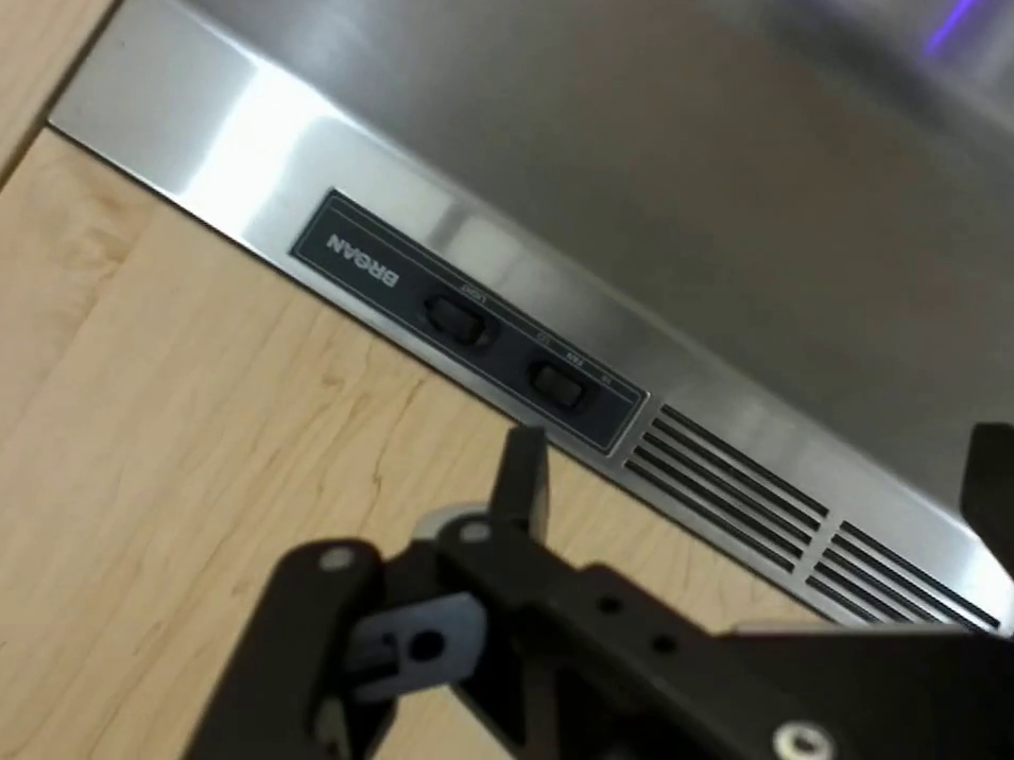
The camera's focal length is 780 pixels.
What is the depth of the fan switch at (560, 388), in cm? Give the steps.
Actual size ~ 2.1 cm
Opposite edges: (532, 372), (580, 400)
Size in the image = sqrt((580 - 532)**2 + (400 - 372)**2) = 56 px
Depth = focal length * actual size / size in the image = 780 * 2.1 / 56 = 29.2 cm
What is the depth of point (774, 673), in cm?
9.0
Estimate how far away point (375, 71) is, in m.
0.280
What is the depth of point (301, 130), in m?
0.291
